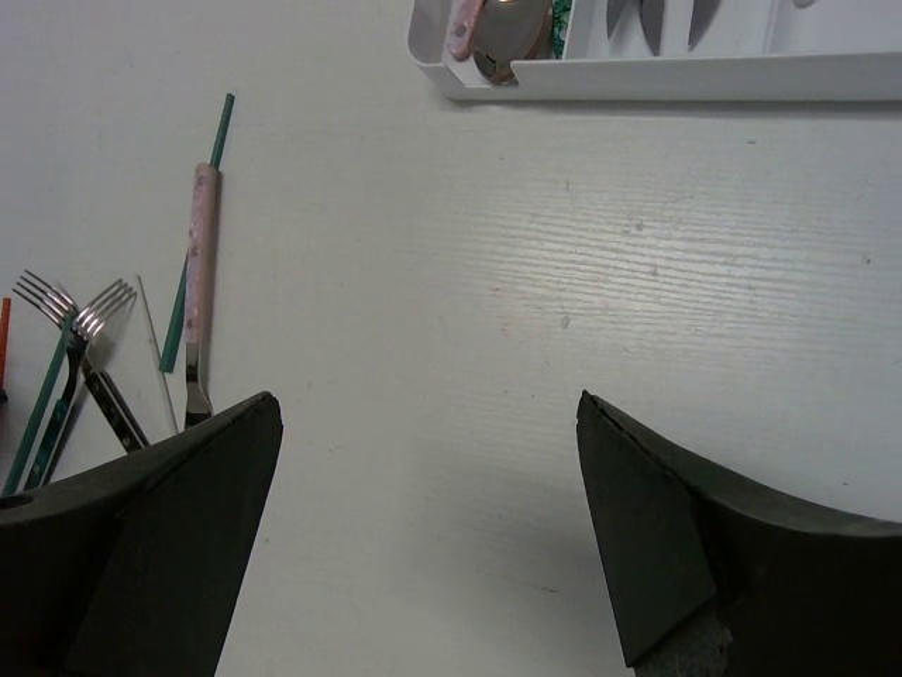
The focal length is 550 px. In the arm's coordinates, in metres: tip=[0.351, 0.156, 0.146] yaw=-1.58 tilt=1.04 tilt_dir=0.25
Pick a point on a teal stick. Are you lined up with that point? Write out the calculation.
Teal stick: at (30, 436)
Where the gripper would land if it went straight down: (546, 407)
Gap right in the picture ≈ -0.402 m
Gap up in the picture ≈ -0.027 m
Picture right, in the arm's axes = (cos(yaw), sin(yaw)) = (cos(-1.58), sin(-1.58)) = (-0.009, -1.000)
Picture up, in the arm's axes = (-sin(yaw), cos(yaw)) = (1.000, -0.009)
Move = gap right × picture right + gap up × picture up = -0.402 × (-0.009, -1.000) + (-0.027) × (1.000, -0.009) = (-0.023, 0.402) m
Goal = tip + move = (0.351, 0.156) + (-0.023, 0.402) = (0.328, 0.558) m
Distance to move = √((-0.023)² + 0.402²) = 0.403 m
Lined up (within 0.02 m)? 0.403 ≥ 0.02, so no
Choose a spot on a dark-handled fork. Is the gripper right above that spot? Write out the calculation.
Dark-handled fork: at (35, 289)
Where the gripper would land if it went straight down: (546, 407)
Gap right in the picture ≈ -0.405 m
Gap up in the picture ≈ 0.087 m
Picture right, in the arm's axes = (cos(yaw), sin(yaw)) = (cos(-1.58), sin(-1.58)) = (-0.009, -1.000)
Picture up, in the arm's axes = (-sin(yaw), cos(yaw)) = (1.000, -0.009)
Move = gap right × picture right + gap up × picture up = -0.405 × (-0.009, -1.000) + 0.087 × (1.000, -0.009) = (0.091, 0.404) m
Goal = tip + move = (0.351, 0.156) + (0.091, 0.404) = (0.442, 0.560) m
Distance to move = √(0.091² + 0.404²) = 0.414 m
Lined up (within 0.02 m)? 0.414 ≥ 0.02, so no
